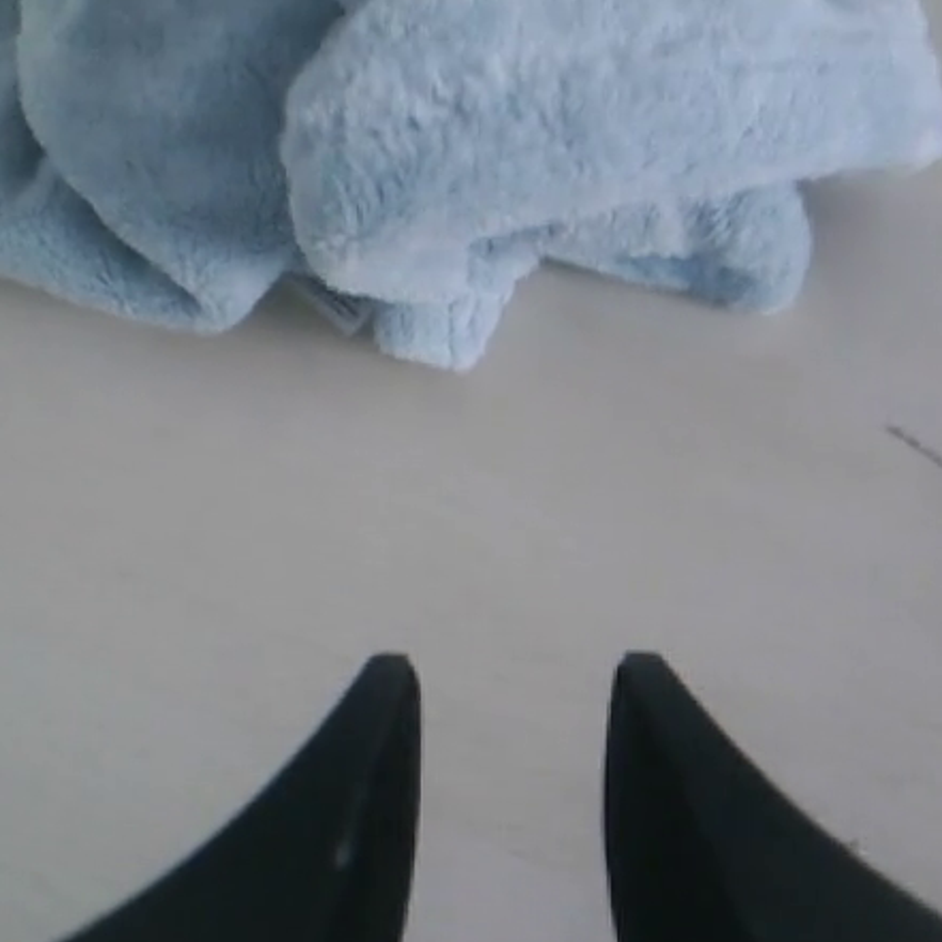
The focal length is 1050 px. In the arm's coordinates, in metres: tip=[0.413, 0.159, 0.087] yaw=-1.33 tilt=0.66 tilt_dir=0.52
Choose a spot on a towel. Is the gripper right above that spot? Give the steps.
Towel: pixel (547, 133)
Going straight down, the gripper lands at: (609, 741)
Offset right in the picture ≈ -0.001 m
Offset up in the picture ≈ 0.090 m
Picture right, in the arm's axes = (cos(yaw), sin(yaw)) = (cos(-1.33), sin(-1.33)) = (0.238, -0.971)
Picture up, in the arm's axes = (-sin(yaw), cos(yaw)) = (0.971, 0.238)
Move = offset right × picture right + offset up × picture up = -0.001 × (0.238, -0.971) + 0.090 × (0.971, 0.238) = (0.087, 0.022) m
Target = tip + move = (0.413, 0.159) + (0.087, 0.022) = (0.500, 0.181) m
Distance to move = √(0.087² + 0.022²) = 0.090 m
Lined up (within 0.02 m)? 0.090 ≥ 0.02, so no
